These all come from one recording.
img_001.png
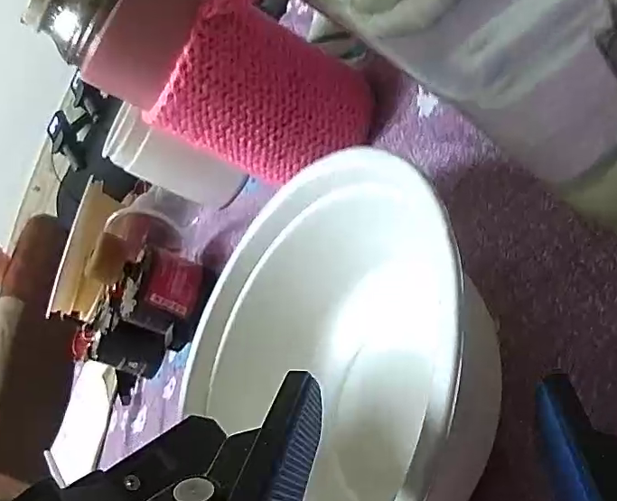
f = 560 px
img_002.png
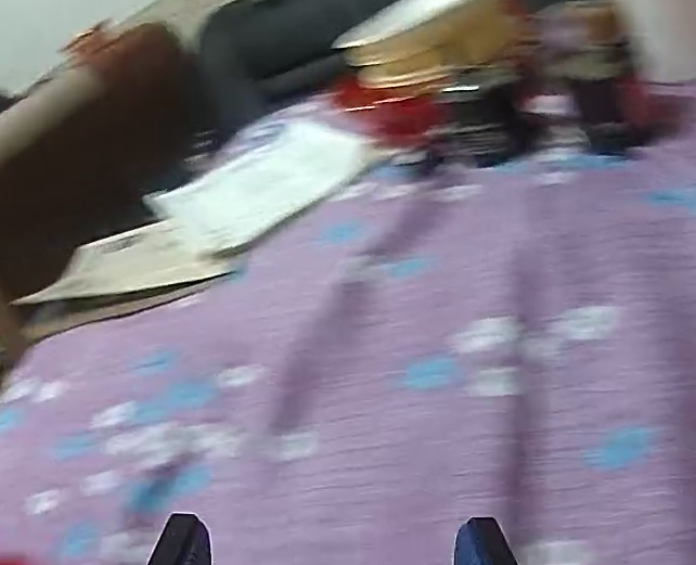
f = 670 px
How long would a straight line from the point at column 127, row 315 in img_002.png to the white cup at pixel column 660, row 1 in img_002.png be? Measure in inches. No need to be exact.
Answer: 18 inches
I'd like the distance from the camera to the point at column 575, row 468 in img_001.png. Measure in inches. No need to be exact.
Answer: 3 inches
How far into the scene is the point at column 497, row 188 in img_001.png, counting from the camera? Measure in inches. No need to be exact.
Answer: 7 inches
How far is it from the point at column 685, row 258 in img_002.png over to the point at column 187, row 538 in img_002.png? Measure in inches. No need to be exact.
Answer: 10 inches
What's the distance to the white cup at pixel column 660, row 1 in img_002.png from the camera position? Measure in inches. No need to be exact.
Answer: 16 inches
